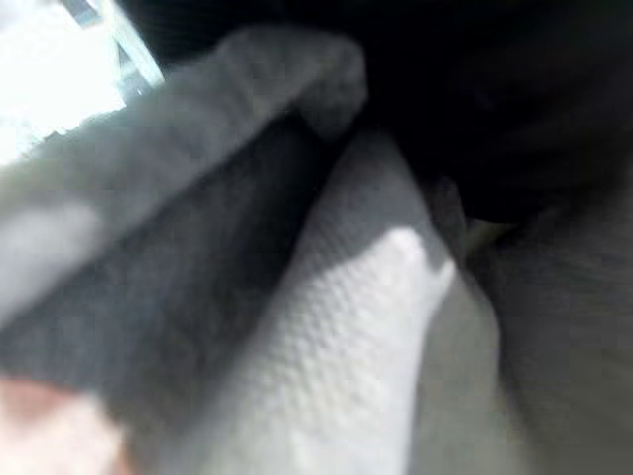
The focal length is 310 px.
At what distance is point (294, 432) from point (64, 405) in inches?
1.20

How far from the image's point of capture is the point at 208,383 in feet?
0.157

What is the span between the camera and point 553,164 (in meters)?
0.061

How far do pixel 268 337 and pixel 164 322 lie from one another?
0.056 ft

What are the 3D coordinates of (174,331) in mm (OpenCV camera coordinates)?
(-23, 12, 49)

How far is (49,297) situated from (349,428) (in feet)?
0.148

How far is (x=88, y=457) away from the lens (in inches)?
1.56

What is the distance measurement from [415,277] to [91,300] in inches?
2.01

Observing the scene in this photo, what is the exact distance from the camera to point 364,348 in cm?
4.4

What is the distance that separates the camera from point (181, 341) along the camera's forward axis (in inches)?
1.91

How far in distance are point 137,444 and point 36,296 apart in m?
0.033

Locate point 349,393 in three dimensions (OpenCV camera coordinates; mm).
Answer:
(4, 19, 42)

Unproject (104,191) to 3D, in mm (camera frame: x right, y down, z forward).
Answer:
(-28, -8, 40)

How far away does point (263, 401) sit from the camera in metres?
0.041

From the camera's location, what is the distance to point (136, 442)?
4.2 cm

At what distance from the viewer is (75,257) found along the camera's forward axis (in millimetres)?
41

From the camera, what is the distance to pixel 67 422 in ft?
0.131
